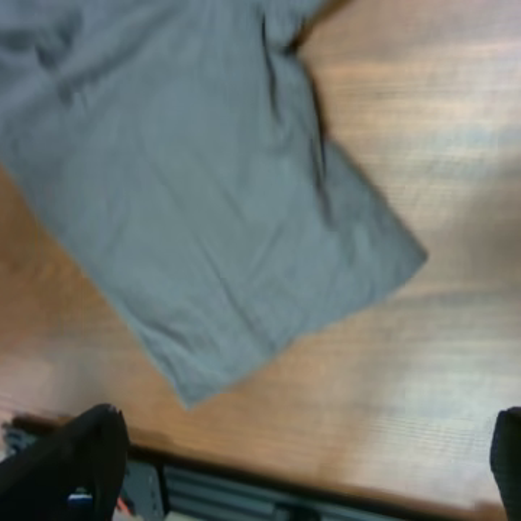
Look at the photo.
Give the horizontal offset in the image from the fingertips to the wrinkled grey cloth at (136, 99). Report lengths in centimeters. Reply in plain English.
Relative to the jaws, the side-to-side position of the wrinkled grey cloth at (136, 99) is 15.5 cm left.
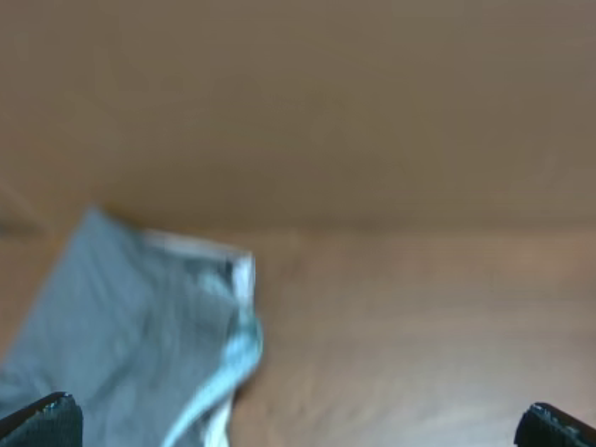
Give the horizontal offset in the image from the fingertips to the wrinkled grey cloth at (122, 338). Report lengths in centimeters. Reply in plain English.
Relative to the jaws, the side-to-side position of the wrinkled grey cloth at (122, 338) is 19.0 cm left.
